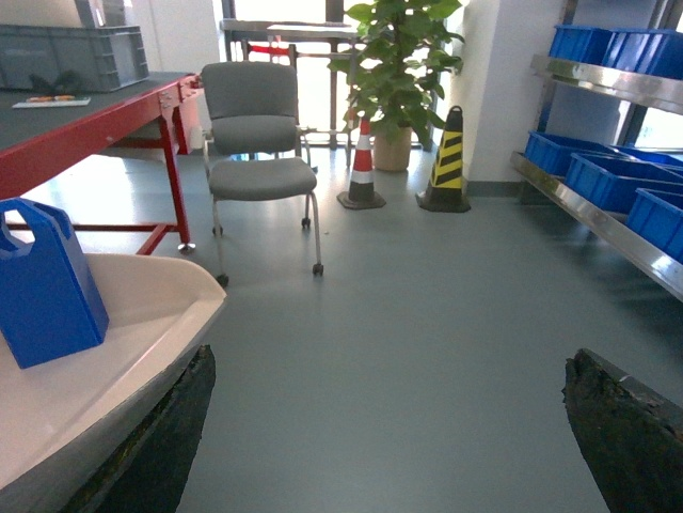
- Find the depth of the tray near <117, 341>. [mm] A rough figure will do.
- around 266 mm
- Find the depth of point <582, 199>. [mm] A rough figure will do.
- around 2161 mm
- Find the depth of point <85, 438>. [mm] A rough figure will do.
- around 69 mm
- Find the depth of point <571, 36>. [mm] A rough figure will do.
- around 2303 mm
